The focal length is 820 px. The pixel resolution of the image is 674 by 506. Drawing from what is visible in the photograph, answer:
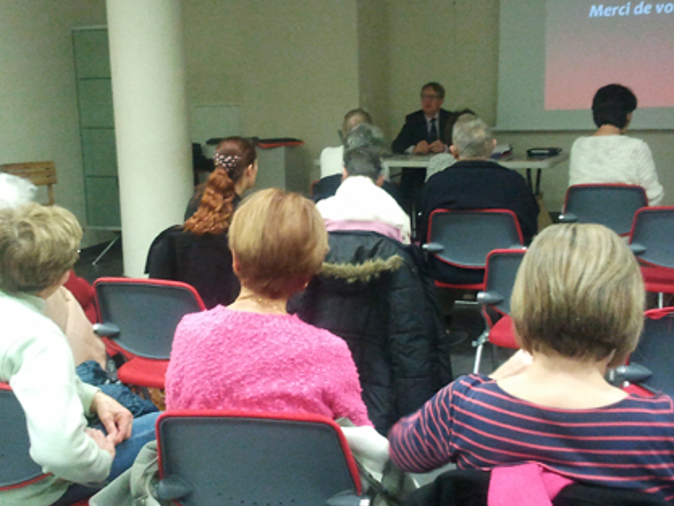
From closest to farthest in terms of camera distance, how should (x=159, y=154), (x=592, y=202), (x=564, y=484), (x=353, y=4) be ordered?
1. (x=564, y=484)
2. (x=592, y=202)
3. (x=159, y=154)
4. (x=353, y=4)

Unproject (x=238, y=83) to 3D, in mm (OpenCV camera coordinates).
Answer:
(-912, -1569, 7525)

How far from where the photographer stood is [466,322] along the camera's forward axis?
4706 mm

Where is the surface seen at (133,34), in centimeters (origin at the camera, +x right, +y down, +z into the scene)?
(-126, -135, 501)

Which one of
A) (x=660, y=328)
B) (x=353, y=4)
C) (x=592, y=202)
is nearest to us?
(x=660, y=328)

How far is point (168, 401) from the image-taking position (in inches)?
65.2

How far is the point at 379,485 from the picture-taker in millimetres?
1578

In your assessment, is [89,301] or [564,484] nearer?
[564,484]

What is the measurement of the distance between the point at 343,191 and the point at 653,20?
5.12 meters

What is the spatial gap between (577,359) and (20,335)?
1121 millimetres

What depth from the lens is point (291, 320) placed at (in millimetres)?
1626

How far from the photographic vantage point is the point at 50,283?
6.08 ft

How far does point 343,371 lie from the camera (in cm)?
162

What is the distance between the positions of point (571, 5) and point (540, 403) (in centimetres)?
646

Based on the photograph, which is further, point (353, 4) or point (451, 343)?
point (353, 4)

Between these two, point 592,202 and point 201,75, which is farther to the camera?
point 201,75

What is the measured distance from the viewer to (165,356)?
272cm

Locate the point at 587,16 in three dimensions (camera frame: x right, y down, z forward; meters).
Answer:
(2.12, -2.00, 7.02)

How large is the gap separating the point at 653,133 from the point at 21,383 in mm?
6505

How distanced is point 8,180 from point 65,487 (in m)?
1.16

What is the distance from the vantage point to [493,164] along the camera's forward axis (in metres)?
3.92

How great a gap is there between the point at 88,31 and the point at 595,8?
166 inches

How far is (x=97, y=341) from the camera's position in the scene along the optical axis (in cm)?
251
